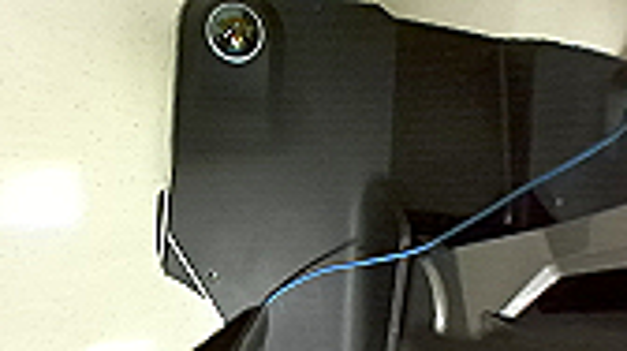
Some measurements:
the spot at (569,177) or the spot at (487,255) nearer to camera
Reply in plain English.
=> The spot at (487,255) is in front.
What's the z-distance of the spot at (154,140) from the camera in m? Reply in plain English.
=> Approximately 0.593 m.
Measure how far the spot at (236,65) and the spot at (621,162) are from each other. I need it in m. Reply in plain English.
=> About 0.524 m apart.
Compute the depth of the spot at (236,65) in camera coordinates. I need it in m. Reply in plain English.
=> 0.330 m or so.
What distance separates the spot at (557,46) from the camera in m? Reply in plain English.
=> Around 0.436 m.
